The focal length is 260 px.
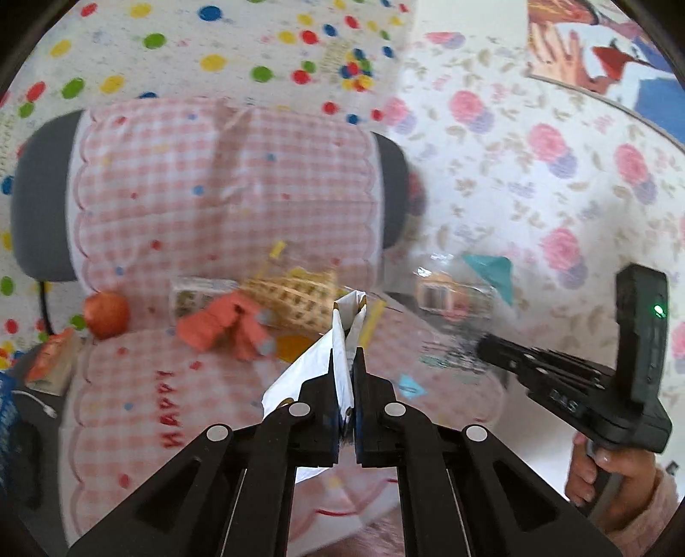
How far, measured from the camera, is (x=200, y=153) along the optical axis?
297 millimetres

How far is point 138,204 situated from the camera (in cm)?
27.2

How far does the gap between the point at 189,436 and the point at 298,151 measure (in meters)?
0.443

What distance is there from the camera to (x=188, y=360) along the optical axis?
277mm

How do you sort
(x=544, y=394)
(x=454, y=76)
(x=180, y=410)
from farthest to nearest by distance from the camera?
(x=454, y=76) → (x=180, y=410) → (x=544, y=394)

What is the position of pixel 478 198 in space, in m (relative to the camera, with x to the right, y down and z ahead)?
(0.365, -0.255, 0.625)

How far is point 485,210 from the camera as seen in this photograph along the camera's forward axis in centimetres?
61.9

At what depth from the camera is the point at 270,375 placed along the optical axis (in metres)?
0.290

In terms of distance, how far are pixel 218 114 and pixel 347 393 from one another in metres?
0.421

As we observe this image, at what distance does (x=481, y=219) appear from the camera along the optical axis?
0.633 m

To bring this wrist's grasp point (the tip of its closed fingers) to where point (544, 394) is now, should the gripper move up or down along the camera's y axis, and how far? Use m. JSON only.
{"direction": "down", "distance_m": 0.025}

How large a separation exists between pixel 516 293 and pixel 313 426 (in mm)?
705

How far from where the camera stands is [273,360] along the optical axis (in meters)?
0.312

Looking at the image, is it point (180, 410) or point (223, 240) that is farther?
point (223, 240)

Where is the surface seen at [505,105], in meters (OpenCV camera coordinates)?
(0.438, -0.507, 0.484)

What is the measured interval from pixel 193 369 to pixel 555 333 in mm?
779

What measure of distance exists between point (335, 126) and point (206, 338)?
1.457 ft

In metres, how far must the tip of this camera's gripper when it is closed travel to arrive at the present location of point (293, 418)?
0.062

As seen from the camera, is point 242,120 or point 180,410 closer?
point 180,410

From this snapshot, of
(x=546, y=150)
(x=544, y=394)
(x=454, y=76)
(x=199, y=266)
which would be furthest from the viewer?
(x=454, y=76)

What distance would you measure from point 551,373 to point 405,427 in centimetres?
12.9

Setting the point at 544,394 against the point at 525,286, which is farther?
the point at 525,286

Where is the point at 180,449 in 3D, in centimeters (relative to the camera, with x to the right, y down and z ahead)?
(-15.0, 14.3, 17.5)

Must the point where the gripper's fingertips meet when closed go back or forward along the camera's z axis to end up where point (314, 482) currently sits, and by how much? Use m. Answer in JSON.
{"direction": "forward", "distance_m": 0.058}

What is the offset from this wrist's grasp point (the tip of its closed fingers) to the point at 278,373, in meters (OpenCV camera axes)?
(-0.078, 0.061, 0.161)

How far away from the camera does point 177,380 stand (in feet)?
0.807

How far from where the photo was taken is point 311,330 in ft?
1.153
